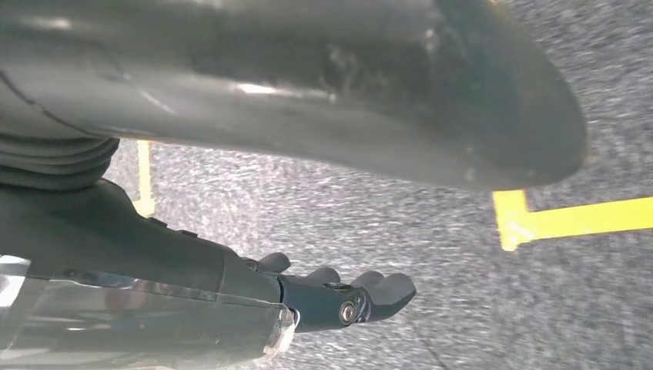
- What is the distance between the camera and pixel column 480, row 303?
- 21.1 inches
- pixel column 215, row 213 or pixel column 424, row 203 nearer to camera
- pixel column 424, row 203
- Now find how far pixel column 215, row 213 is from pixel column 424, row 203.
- 20.2 inches
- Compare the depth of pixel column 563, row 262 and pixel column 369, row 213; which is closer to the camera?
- pixel column 563, row 262
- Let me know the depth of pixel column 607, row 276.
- 18.1 inches
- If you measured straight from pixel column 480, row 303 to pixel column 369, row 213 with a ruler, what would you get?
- 9.4 inches
